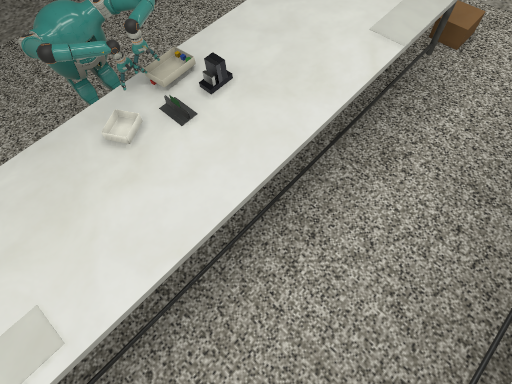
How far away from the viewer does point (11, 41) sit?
364.1 cm

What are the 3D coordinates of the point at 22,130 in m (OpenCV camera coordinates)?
(-2.043, -0.538, 3.022)

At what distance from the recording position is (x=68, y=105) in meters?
3.15

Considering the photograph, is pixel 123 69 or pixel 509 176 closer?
pixel 123 69

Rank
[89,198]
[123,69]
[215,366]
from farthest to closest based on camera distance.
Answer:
[215,366] → [123,69] → [89,198]

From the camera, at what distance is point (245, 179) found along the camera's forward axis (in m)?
1.71

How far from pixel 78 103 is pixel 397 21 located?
8.909ft

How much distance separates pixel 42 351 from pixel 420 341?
6.470 feet

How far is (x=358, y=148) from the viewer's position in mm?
2775

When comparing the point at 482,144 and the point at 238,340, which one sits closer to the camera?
the point at 238,340

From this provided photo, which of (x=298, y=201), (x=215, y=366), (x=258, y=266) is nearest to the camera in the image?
(x=215, y=366)

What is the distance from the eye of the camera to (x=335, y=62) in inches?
82.48

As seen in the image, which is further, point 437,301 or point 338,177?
point 338,177

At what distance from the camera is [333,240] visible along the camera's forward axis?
2400 millimetres

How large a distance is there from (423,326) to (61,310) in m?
1.97

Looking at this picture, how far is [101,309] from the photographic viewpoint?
143.0 cm

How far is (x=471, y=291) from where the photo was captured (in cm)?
219.3

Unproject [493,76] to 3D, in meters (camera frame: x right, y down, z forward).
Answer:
(2.131, -1.036, 3.099)

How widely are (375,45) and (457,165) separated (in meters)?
1.19

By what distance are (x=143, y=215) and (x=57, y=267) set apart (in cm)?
42.5

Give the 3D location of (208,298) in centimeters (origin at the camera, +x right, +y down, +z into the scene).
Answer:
(-30.8, 69.1, 224.1)

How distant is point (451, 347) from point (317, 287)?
837mm

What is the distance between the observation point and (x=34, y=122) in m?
3.06
